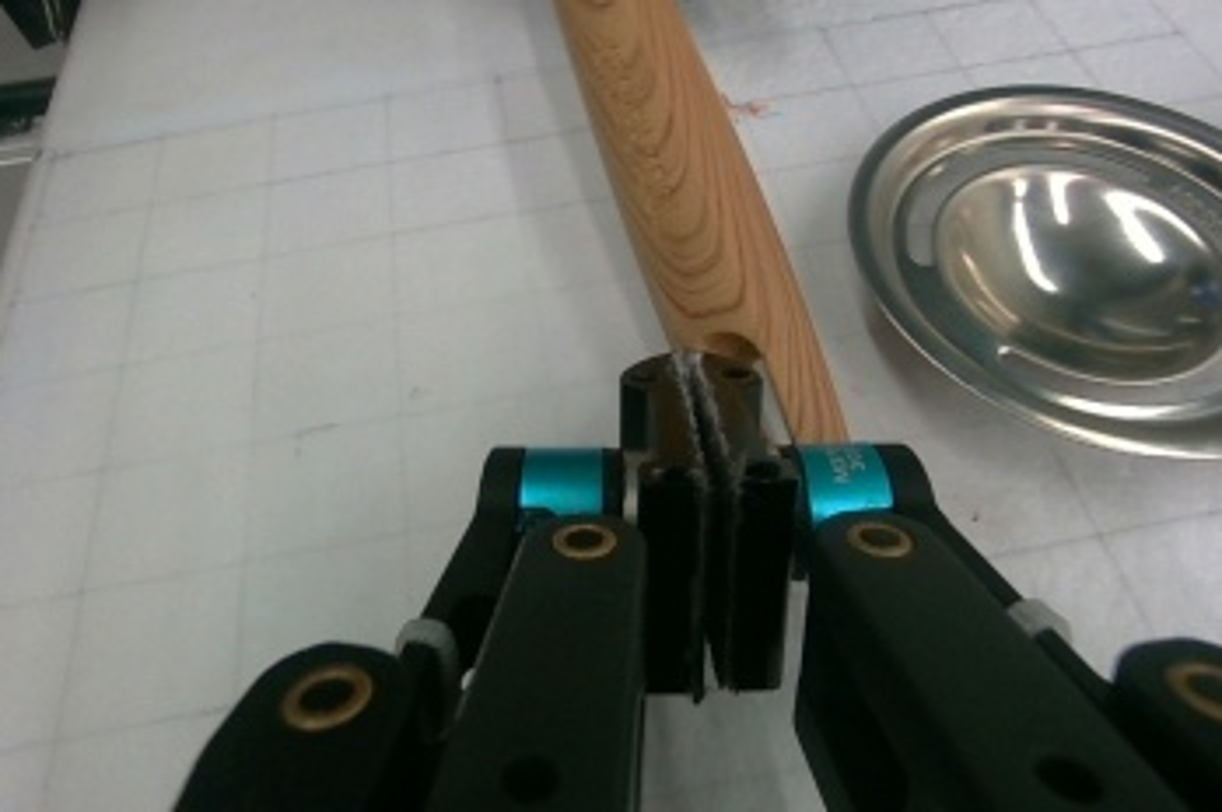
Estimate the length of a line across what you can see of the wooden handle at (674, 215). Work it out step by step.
True size ≈ 2.0 cm
Edge pixels: (630, 232), (755, 185)
Apparent size = √((755 - 630)² + (232 - 185)²) = 134 px
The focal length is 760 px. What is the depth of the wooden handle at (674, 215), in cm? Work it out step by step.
Distance = focal length × true size / apparent size = 760 × 2.0 / 134 = 11.3 cm
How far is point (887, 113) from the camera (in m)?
0.151
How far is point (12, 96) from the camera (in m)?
1.149
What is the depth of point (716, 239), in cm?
10.3
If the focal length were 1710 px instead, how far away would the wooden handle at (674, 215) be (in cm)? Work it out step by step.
Distance = focal length × true size / apparent size = 1710 × 2.0 / 134 = 25.5 cm
